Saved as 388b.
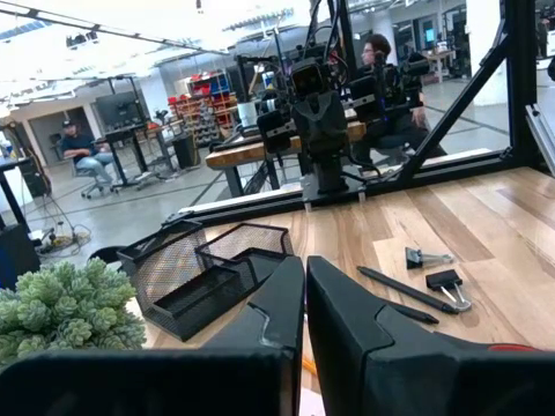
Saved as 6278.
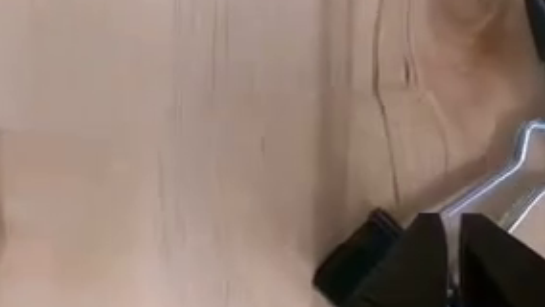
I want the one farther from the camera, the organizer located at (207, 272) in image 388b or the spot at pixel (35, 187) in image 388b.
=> The spot at pixel (35, 187) in image 388b
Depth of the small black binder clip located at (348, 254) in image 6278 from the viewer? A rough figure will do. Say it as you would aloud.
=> Thirteen centimetres
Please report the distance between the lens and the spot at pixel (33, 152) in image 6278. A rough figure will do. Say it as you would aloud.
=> Fourteen centimetres
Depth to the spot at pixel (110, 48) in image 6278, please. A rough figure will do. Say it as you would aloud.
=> Thirteen centimetres
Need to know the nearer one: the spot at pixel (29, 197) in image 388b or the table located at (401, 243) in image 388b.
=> The table located at (401, 243) in image 388b
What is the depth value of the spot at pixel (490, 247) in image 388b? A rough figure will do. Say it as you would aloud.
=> Forty-seven centimetres
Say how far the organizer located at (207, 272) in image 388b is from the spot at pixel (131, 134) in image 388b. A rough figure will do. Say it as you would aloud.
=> Four hundred eighty-nine centimetres
